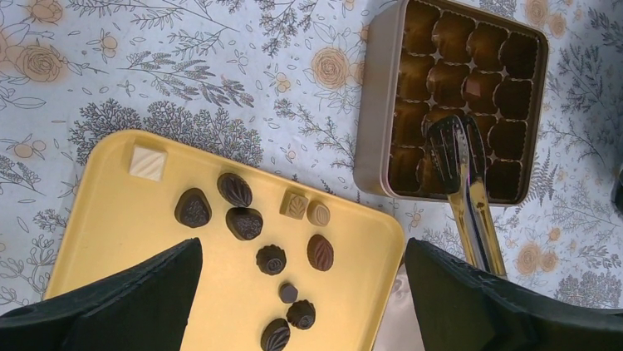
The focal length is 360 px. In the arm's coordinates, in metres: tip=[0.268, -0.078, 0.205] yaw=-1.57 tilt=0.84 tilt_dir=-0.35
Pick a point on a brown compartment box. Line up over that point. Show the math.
Brown compartment box: at (457, 60)
Going straight down, the gripper lands at: (233, 206)
Gap right in the picture ≈ 0.212 m
Gap up in the picture ≈ 0.139 m
Picture right, in the arm's axes = (cos(yaw), sin(yaw)) = (cos(-1.57), sin(-1.57)) = (0.001, -1.000)
Picture up, in the arm's axes = (-sin(yaw), cos(yaw)) = (1.000, 0.001)
Move = gap right · picture right + gap up · picture up = 0.212 · (0.001, -1.000) + 0.139 · (1.000, 0.001) = (0.139, -0.212) m
Target = tip + move = (0.268, -0.078) + (0.139, -0.212) = (0.407, -0.290) m
Distance to move = √(0.139² + (-0.212)²) = 0.254 m
Already lined up (within 0.02 m)? 0.254 ≥ 0.02, so no
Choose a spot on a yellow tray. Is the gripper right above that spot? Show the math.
Yellow tray: at (124, 226)
Going straight down, the gripper lands at: (233, 206)
Gap right in the picture ≈ -0.090 m
Gap up in the picture ≈ -0.015 m
Picture right, in the arm's axes = (cos(yaw), sin(yaw)) = (cos(-1.57), sin(-1.57)) = (0.001, -1.000)
Picture up, in the arm's axes = (-sin(yaw), cos(yaw)) = (1.000, 0.001)
Move = gap right · picture right + gap up · picture up = -0.090 · (0.001, -1.000) + (-0.015) · (1.000, 0.001) = (-0.015, 0.090) m
Target = tip + move = (0.268, -0.078) + (-0.015, 0.090) = (0.253, 0.012) m
Distance to move = √((-0.015)² + 0.090²) = 0.091 m
Lined up (within 0.02 m)? 0.091 ≥ 0.02, so no
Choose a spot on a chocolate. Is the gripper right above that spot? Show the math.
Chocolate: at (276, 334)
Going straight down, the gripper lands at: (233, 206)
Gap right in the picture ≈ 0.038 m
Gap up in the picture ≈ -0.126 m
Picture right, in the arm's axes = (cos(yaw), sin(yaw)) = (cos(-1.57), sin(-1.57)) = (0.001, -1.000)
Picture up, in the arm's axes = (-sin(yaw), cos(yaw)) = (1.000, 0.001)
Move = gap right · picture right + gap up · picture up = 0.038 · (0.001, -1.000) + (-0.126) · (1.000, 0.001) = (-0.126, -0.038) m
Target = tip + move = (0.268, -0.078) + (-0.126, -0.038) = (0.142, -0.116) m
Distance to move = √((-0.126)² + (-0.038)²) = 0.132 m
Lined up (within 0.02 m)? 0.132 ≥ 0.02, so no
